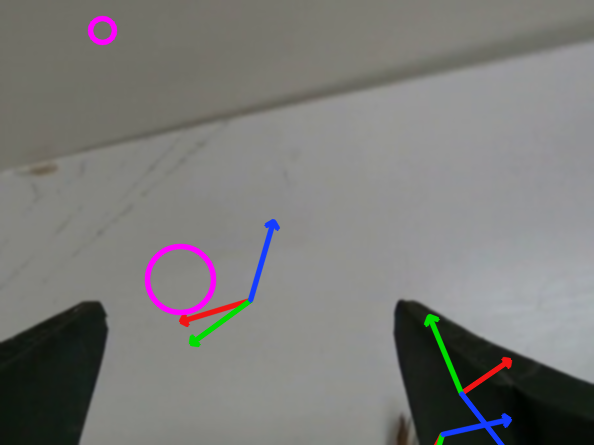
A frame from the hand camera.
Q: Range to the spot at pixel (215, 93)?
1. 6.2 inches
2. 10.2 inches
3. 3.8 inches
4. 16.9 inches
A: 4.
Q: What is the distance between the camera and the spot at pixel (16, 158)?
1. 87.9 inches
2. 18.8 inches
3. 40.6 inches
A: 2.
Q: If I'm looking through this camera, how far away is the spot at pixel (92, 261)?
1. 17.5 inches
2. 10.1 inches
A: 1.
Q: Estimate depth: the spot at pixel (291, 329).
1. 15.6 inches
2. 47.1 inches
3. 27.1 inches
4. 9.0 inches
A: 1.
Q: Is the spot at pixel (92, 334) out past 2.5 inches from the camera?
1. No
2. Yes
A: 2.
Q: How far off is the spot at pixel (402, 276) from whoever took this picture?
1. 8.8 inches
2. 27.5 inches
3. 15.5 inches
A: 3.
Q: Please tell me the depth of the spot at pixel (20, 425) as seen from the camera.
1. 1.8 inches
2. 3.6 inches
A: 2.
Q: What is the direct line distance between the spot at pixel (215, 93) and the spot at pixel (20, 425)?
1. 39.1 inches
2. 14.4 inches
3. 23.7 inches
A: 2.
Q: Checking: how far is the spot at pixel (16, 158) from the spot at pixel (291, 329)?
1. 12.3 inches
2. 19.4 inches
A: 1.
